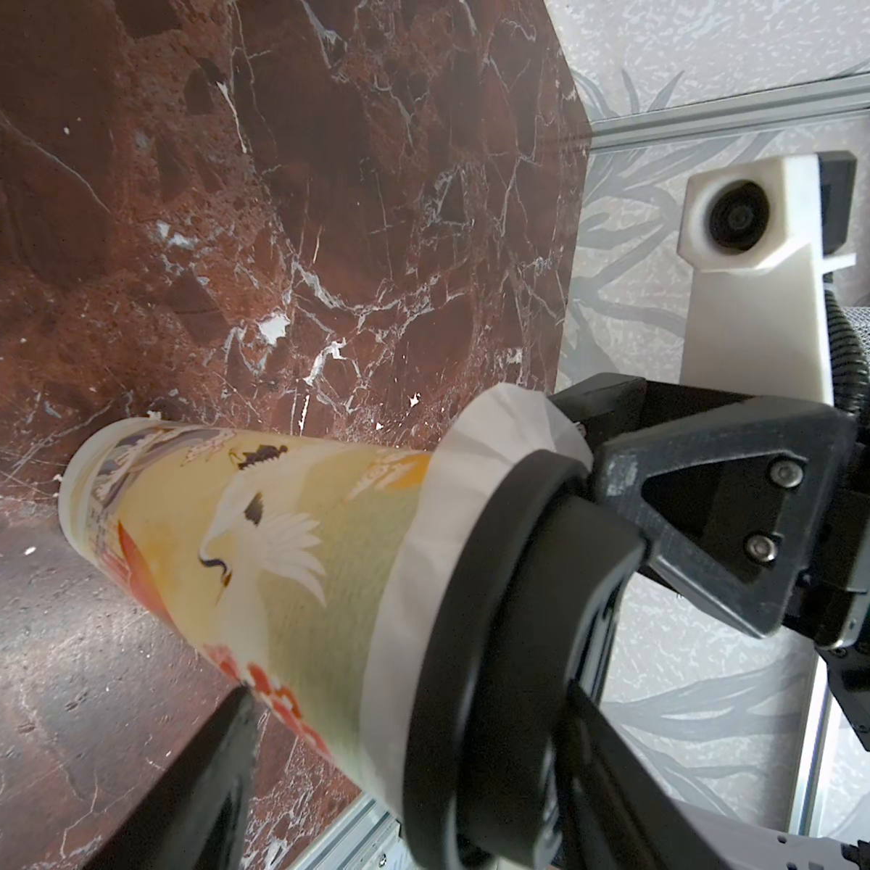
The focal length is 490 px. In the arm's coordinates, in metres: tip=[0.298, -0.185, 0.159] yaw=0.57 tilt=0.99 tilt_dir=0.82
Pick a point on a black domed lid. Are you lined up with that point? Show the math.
Black domed lid: pixel (490, 639)
Spot straight below the gripper: (133, 566)
Gap right in the picture ≈ -0.001 m
Gap up in the picture ≈ 0.023 m (as if seen from straight overhead; perspective puts the point's pixel below the landing spot)
Picture right, in the arm's axes = (cos(yaw), sin(yaw)) = (cos(0.57), sin(0.57)) = (0.842, 0.540)
Picture up, in the arm's axes = (-sin(yaw), cos(yaw)) = (-0.540, 0.842)
Move = gap right × picture right + gap up × picture up = -0.001 × (0.842, 0.540) + 0.023 × (-0.540, 0.842) = (-0.013, 0.019) m
Target = tip + move = (0.298, -0.185) + (-0.013, 0.019) = (0.285, -0.166) m
Distance to move = √((-0.013)² + 0.019²) = 0.023 m
Lined up (within 0.02 m)? 0.023 ≥ 0.02, so no
